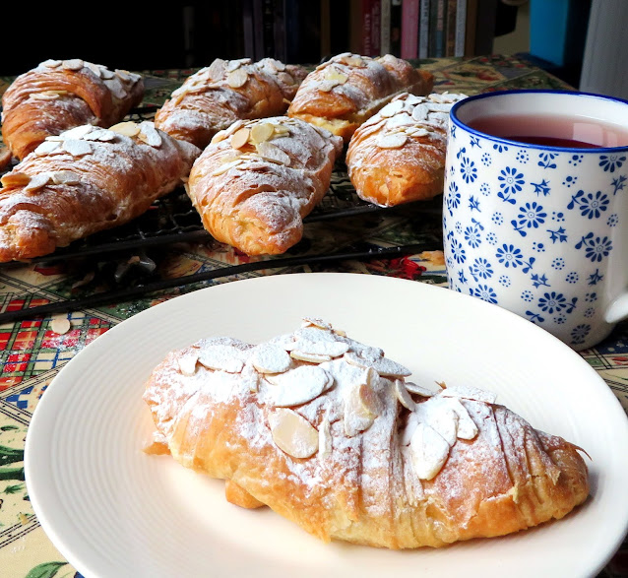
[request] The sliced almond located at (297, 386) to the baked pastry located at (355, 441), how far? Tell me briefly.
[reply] I get 1.0 inches.
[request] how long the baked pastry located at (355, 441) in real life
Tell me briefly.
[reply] Roughly 5.4 inches at its longest.
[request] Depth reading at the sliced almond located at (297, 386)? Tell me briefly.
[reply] It's roughly 13.8 inches from the lens.
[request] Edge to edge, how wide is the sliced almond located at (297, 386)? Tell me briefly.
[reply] It's about 0.4 inches across.
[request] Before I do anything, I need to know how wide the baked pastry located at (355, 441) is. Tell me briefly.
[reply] 2.4 inches or so.
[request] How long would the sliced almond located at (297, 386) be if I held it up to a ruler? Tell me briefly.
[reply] Roughly 0.8 inches.
